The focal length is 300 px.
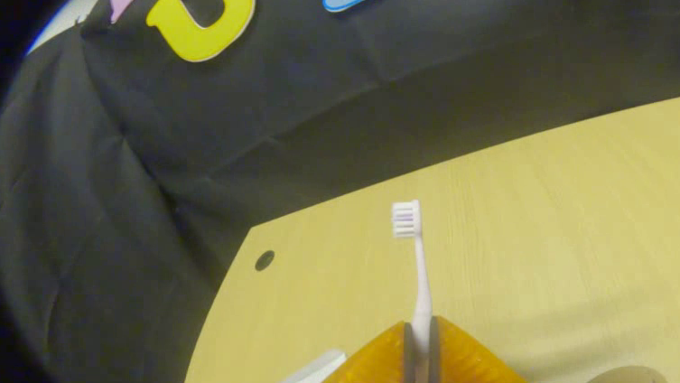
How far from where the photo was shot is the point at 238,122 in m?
0.64

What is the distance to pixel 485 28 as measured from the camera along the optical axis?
345mm

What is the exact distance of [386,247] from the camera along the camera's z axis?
40.4 centimetres

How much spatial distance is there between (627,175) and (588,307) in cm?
21.9

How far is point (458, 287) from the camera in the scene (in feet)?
0.91

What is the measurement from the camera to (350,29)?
16.94 inches

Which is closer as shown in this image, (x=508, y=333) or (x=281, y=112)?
(x=508, y=333)

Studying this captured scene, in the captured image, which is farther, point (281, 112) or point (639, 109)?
point (281, 112)

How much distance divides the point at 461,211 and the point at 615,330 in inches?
10.45

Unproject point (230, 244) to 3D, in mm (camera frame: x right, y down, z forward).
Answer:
(-371, 182, 931)

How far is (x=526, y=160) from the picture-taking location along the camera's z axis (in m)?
0.39

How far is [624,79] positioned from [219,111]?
0.81 metres

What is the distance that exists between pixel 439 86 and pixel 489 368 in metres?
0.46

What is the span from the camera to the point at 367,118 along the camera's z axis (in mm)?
533

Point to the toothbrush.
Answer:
(418, 273)

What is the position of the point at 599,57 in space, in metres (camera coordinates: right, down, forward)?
(0.375, -0.267, 0.289)

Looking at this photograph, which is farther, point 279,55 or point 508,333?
point 279,55

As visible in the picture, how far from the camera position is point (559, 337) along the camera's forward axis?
16.6 cm
